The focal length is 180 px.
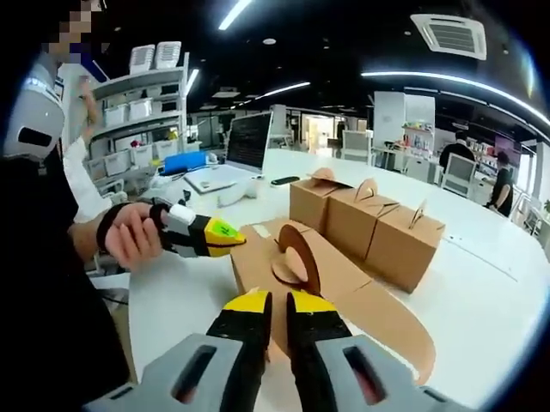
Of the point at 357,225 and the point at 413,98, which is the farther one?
the point at 413,98

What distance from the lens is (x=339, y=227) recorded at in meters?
0.30

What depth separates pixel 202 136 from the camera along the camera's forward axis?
16.873 feet

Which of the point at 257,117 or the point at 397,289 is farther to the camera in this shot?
the point at 257,117

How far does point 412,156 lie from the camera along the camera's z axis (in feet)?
7.67

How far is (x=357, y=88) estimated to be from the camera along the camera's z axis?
393.7cm

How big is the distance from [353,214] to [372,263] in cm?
8.6

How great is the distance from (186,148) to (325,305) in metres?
2.11

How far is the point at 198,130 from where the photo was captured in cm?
503.7

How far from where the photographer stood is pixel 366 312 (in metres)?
0.09

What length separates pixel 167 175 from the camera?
87.1 centimetres

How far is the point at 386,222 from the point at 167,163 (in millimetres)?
1119

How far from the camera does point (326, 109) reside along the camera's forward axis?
16.347 ft

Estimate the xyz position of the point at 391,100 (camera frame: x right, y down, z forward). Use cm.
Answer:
(291.5, -275.7, 341.8)

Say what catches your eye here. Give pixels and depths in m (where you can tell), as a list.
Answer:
- white tabletop (490, 257)
- opened paper box (326, 283): 0.125 m
- laptop (236, 154): 0.818 m

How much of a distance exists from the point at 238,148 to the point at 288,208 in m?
0.49

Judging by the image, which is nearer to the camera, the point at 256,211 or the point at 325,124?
the point at 256,211

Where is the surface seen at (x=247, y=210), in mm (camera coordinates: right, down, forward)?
(-76, 9, 445)
